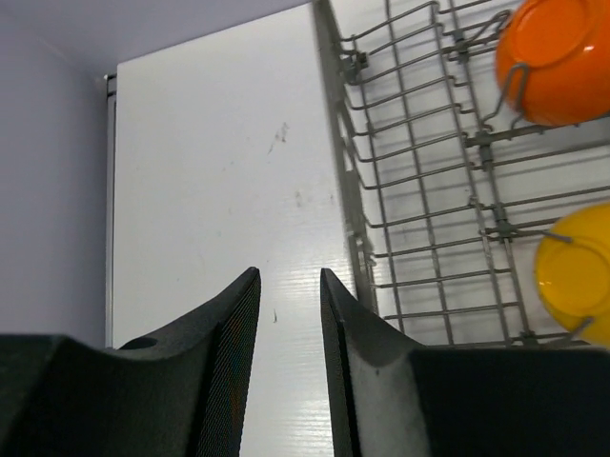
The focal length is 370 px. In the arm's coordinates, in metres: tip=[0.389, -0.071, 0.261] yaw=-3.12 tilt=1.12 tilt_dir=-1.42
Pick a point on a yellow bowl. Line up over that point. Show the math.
Yellow bowl: at (573, 268)
Spot straight below the gripper: (362, 300)
Gap right in the picture: about 0.154 m
Gap up in the picture: about 0.017 m
Picture right, in the arm's axes = (cos(yaw), sin(yaw)) = (cos(-3.12), sin(-3.12)) = (-1.000, -0.022)
Picture up, in the arm's axes = (-sin(yaw), cos(yaw)) = (0.022, -1.000)
Move = gap right * picture right + gap up * picture up = 0.154 * (-1.000, -0.022) + 0.017 * (0.022, -1.000) = (-0.154, -0.020) m
New position = tip + move = (0.389, -0.071) + (-0.154, -0.020) = (0.235, -0.091) m
Distance to move = sqrt((-0.154)^2 + (-0.020)^2) = 0.155 m
Lined up to begin with (within 0.02 m)? 0.155 >= 0.02, so no
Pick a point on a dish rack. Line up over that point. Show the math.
Dish rack: at (454, 186)
Spot straight below the gripper: (362, 300)
Gap right in the picture: about 0.097 m
Gap up in the picture: about 0.115 m
Picture right, in the arm's axes = (cos(yaw), sin(yaw)) = (cos(-3.12), sin(-3.12)) = (-1.000, -0.022)
Picture up, in the arm's axes = (-sin(yaw), cos(yaw)) = (0.022, -1.000)
Move = gap right * picture right + gap up * picture up = 0.097 * (-1.000, -0.022) + 0.115 * (0.022, -1.000) = (-0.094, -0.117) m
New position = tip + move = (0.389, -0.071) + (-0.094, -0.117) = (0.295, -0.188) m
Distance to move = sqrt((-0.094)^2 + (-0.117)^2) = 0.150 m
Lined up to begin with (within 0.02 m)? 0.150 >= 0.02, so no
